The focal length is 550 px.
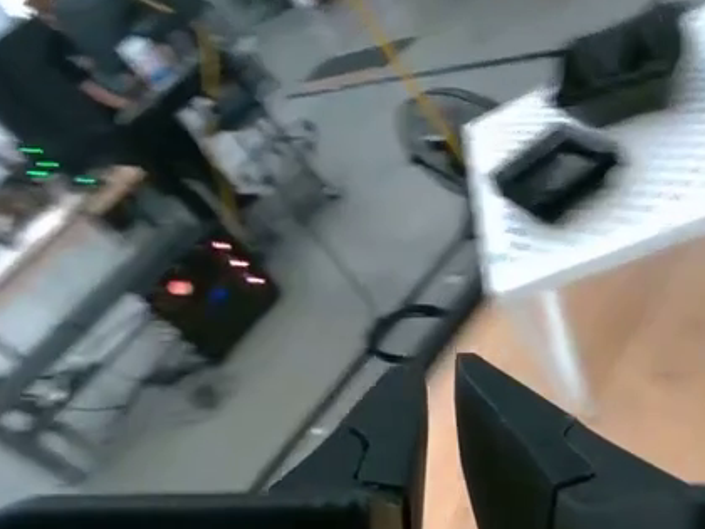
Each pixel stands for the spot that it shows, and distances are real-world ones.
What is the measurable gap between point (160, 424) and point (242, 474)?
728 mm

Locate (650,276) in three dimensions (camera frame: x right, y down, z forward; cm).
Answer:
(25.8, 1.0, 45.6)

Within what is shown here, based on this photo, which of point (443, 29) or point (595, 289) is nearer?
point (595, 289)

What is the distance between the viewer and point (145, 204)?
258.1 centimetres

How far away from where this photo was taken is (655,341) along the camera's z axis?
410 mm

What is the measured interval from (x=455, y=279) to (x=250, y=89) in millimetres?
1670

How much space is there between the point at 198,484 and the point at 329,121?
281.3 centimetres

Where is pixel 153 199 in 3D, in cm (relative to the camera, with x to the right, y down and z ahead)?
(-92.2, -30.4, 258.4)

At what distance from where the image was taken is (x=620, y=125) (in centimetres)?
36.8

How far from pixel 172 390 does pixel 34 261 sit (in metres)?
0.823

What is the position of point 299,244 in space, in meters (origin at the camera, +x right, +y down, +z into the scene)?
(-0.280, -0.107, 2.947)

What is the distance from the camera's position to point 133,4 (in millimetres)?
2430

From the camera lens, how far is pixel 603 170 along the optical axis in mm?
315

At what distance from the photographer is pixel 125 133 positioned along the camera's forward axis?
103.80 inches

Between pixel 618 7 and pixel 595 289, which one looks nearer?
pixel 595 289

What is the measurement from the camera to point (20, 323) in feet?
9.205

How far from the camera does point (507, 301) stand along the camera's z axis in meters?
0.323

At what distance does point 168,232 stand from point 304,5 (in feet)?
13.759

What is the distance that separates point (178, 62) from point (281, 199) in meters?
0.963

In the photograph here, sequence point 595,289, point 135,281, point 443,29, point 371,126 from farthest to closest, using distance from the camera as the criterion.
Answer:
1. point 443,29
2. point 371,126
3. point 135,281
4. point 595,289

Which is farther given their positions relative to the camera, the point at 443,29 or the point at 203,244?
the point at 443,29

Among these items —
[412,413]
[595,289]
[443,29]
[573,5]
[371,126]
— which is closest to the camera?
[412,413]

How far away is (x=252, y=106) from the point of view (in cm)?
303.3
